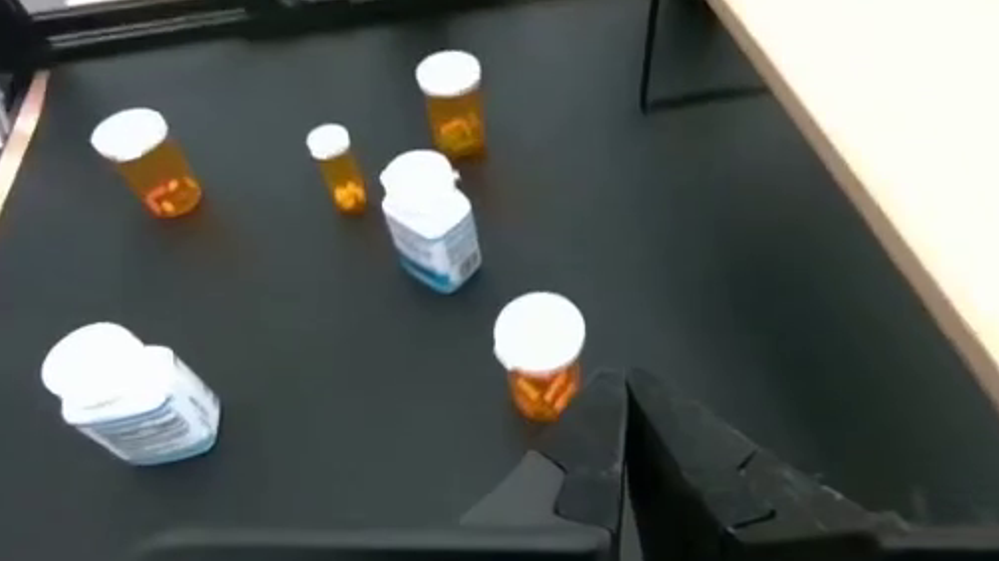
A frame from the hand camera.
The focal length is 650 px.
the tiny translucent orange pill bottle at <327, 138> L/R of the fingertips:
left
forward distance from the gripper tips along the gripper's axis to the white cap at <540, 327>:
197 millimeters
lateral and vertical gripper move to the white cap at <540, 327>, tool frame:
left 20 millimeters; down 79 millimeters
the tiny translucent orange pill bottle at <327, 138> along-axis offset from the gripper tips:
336 millimeters
